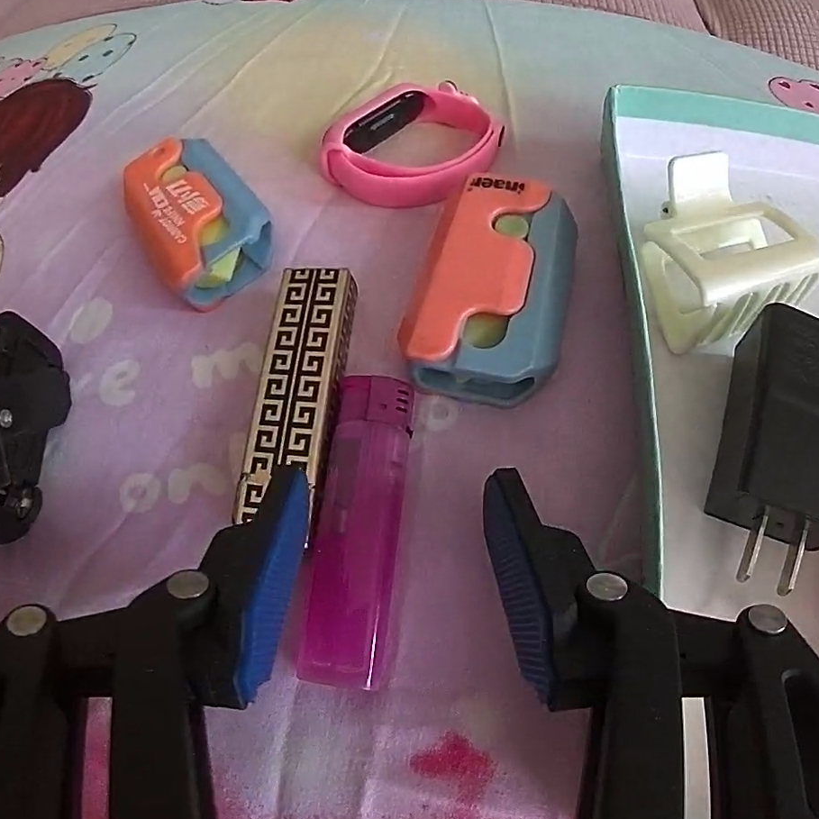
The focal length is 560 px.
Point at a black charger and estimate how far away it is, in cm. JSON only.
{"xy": [804, 420], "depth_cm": 10.1}
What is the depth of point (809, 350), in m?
0.107
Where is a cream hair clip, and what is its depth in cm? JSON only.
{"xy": [732, 266], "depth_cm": 12.2}
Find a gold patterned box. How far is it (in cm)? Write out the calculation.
Location: (298, 386)
Endpoints: (256, 388), (335, 404)
Apparent span = sqrt((335 - 256)^2 + (404 - 388)^2) = 81 px
Physical span: about 2.2 cm
Depth = focal length * physical span / apparent span = 560 * 2.2 / 81 = 15.2 cm
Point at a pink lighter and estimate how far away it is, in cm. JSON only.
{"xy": [355, 546], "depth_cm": 12.5}
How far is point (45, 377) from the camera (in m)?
0.147
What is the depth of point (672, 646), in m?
0.060
